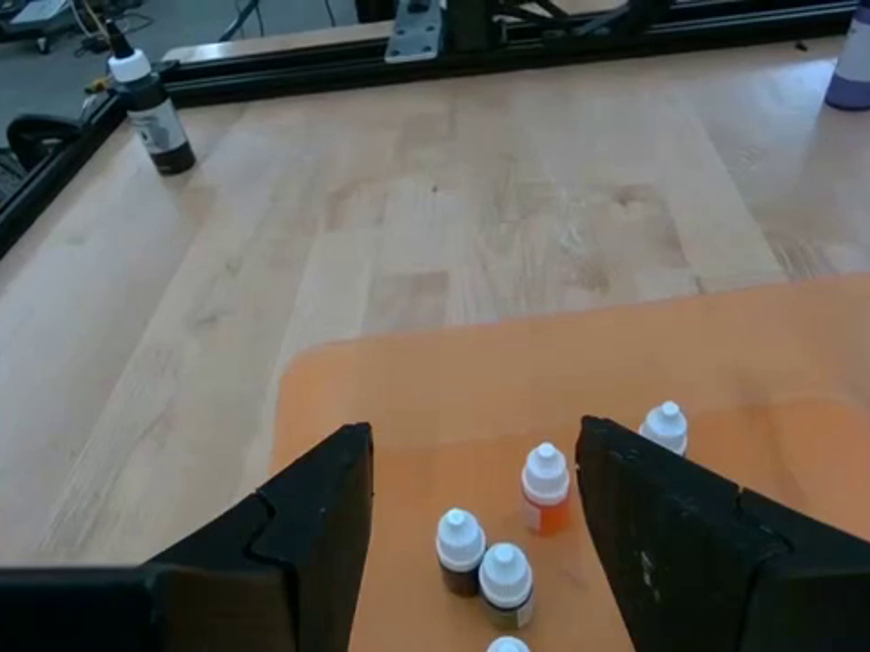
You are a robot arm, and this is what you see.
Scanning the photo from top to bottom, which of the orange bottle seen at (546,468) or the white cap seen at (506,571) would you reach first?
the orange bottle
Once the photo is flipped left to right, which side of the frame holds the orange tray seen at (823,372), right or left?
left
